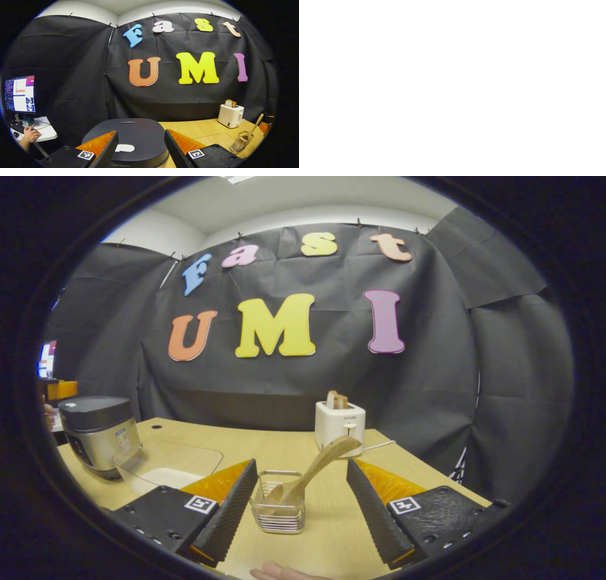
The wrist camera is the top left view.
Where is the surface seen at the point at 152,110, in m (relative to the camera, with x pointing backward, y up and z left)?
(-0.706, -0.234, -0.025)

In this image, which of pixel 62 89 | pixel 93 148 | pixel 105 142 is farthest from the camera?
pixel 62 89

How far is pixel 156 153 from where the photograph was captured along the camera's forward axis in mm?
118

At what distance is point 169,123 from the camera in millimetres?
629

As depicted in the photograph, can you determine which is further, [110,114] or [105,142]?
[110,114]

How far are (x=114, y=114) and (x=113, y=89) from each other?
10.14 inches

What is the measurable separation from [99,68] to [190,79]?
2.672 ft

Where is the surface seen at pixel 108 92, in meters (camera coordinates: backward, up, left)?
(-0.812, -0.088, 0.386)

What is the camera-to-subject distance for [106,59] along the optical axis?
2.886 ft

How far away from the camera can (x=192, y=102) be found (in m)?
0.618

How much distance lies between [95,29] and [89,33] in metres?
0.115

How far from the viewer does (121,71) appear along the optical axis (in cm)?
81.7

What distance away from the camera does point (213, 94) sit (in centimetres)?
57.7

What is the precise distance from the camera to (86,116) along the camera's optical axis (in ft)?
2.141

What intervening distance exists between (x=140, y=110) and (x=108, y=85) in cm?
40.6

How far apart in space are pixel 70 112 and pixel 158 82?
32.41 inches

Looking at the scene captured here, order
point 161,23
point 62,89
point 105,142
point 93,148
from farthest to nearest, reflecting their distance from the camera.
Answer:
point 161,23 > point 62,89 > point 105,142 > point 93,148

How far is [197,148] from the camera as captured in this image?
0.070m

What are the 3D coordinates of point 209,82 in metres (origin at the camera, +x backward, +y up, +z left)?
(-0.595, 0.022, -0.445)

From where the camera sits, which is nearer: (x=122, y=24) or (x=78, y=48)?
(x=78, y=48)

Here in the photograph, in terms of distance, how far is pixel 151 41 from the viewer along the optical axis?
78.0cm

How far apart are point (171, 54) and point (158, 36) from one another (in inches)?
10.24

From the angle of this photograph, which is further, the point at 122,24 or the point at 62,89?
the point at 122,24
